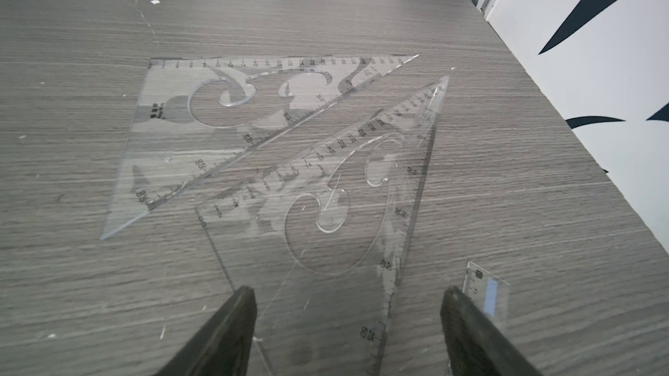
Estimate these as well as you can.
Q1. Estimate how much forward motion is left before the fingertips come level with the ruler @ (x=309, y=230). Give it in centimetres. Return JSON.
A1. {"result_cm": 5.5}

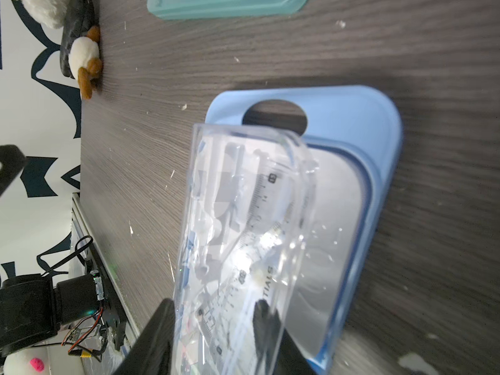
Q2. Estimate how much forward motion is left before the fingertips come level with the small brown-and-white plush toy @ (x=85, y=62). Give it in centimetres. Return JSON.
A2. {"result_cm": 32.4}

